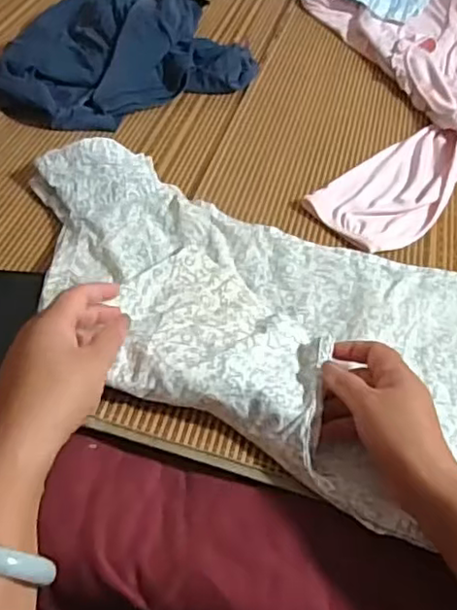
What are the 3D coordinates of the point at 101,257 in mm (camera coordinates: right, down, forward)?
(-121, -46, 591)

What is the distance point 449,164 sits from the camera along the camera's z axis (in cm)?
73.8

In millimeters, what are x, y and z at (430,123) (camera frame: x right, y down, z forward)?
(272, -244, 806)

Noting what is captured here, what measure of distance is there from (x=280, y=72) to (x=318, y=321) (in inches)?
17.81

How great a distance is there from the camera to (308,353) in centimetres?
53.9

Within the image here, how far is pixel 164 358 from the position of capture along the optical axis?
50.2 cm

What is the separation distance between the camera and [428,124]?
799mm

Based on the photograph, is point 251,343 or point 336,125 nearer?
point 251,343

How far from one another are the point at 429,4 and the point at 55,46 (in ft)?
2.10

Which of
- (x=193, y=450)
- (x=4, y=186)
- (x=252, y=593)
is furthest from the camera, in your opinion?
(x=4, y=186)

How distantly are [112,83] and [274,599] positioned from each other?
0.61 meters

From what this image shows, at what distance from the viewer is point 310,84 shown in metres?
0.86

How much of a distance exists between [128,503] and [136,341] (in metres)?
0.12

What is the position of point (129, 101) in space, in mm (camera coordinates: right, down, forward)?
(-128, -263, 779)

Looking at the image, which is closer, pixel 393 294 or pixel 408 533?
pixel 408 533

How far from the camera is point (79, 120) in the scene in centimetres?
75.1

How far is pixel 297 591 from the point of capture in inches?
17.69

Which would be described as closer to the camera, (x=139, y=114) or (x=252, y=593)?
(x=252, y=593)

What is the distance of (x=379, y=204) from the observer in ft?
2.27

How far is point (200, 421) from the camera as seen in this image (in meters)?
0.52

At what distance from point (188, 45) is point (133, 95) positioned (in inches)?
4.63

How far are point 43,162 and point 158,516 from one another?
1.266 ft

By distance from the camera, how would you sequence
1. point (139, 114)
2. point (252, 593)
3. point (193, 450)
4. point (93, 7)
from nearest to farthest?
point (252, 593) → point (193, 450) → point (139, 114) → point (93, 7)
